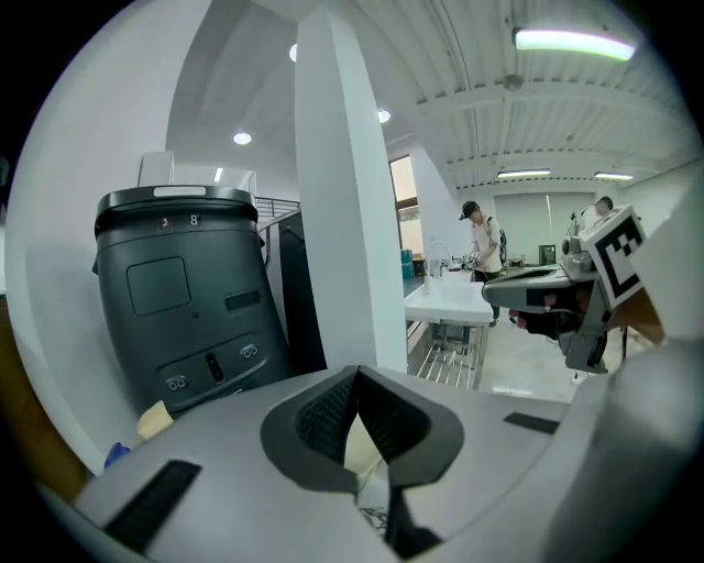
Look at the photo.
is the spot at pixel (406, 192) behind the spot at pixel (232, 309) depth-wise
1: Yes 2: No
1

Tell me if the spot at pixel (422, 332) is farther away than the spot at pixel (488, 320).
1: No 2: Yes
2

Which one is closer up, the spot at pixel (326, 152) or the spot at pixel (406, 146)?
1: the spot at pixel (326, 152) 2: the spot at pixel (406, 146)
1

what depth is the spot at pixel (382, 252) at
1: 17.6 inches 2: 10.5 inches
1

